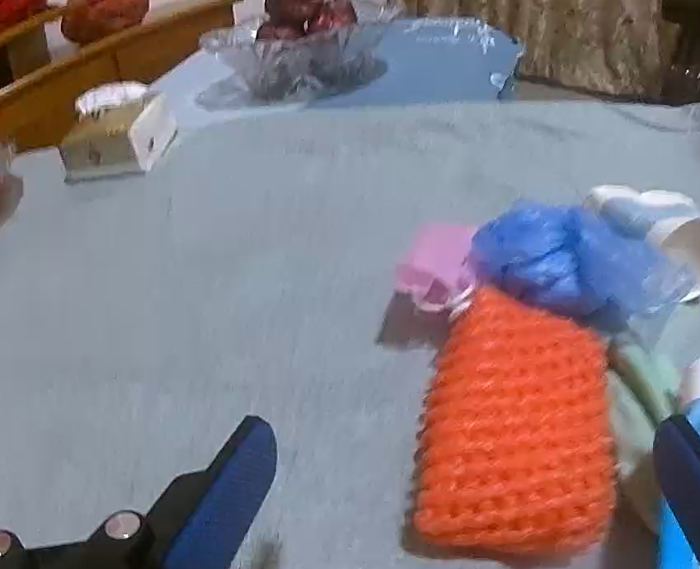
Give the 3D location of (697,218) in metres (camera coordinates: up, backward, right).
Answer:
(0.035, -0.216, 0.177)

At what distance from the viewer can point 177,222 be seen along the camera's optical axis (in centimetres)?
39.7

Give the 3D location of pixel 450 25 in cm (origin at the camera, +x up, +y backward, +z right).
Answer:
(49.0, -85.8, 16.9)

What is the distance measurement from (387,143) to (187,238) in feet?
0.62

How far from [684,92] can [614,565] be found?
1.28 m

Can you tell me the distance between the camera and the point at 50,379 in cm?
28.1

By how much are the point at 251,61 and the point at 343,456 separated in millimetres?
506

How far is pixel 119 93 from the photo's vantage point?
48.2cm

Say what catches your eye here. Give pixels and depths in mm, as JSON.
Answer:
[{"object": "pink scrap", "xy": [434, 264], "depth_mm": 233}, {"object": "grey-blue tablecloth", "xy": [133, 326], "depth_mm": 308}, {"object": "small white box", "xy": [116, 136], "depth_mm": 466}, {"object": "tipped white cup", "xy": [685, 239], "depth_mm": 223}, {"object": "crumpled blue bag", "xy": [561, 256], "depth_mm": 214}]

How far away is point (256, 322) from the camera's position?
291mm

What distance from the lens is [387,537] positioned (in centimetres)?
18.2

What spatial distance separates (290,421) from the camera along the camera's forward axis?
234 millimetres

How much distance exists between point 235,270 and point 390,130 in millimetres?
201

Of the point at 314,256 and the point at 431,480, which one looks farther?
the point at 314,256

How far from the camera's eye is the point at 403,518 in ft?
0.61

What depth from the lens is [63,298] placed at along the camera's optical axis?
345 millimetres

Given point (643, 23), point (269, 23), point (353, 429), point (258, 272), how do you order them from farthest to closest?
point (643, 23) > point (269, 23) > point (258, 272) > point (353, 429)

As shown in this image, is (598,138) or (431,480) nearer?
(431,480)
